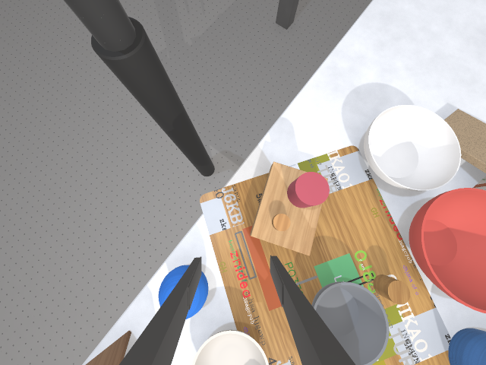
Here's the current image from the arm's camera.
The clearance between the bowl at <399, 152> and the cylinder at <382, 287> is 11 centimetres.
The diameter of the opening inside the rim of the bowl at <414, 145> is 12 centimetres.
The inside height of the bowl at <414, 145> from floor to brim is 3 centimetres.
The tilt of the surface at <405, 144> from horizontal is 0 degrees.
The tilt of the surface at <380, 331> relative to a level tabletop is 75 degrees.
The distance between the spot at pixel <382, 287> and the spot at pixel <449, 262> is 11 centimetres.
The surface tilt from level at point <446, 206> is 51 degrees.
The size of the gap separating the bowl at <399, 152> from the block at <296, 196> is 6 centimetres.
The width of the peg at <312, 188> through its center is 4 centimetres.
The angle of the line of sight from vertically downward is 12 degrees.
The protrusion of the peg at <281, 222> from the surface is 1 centimetre.
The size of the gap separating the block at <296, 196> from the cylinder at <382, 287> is 10 centimetres.
